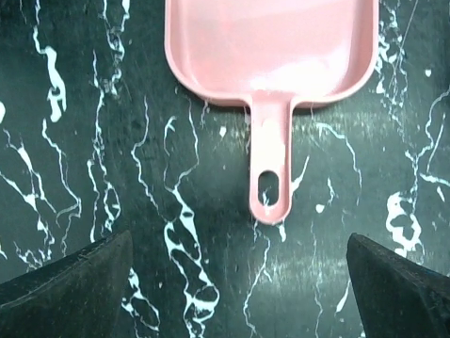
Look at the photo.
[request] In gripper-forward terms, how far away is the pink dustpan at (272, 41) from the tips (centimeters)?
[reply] approx. 17.2 cm
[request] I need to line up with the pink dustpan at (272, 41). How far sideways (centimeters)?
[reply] 2.2 cm to the right
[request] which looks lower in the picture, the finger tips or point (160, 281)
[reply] point (160, 281)
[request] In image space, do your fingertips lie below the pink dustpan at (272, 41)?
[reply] yes
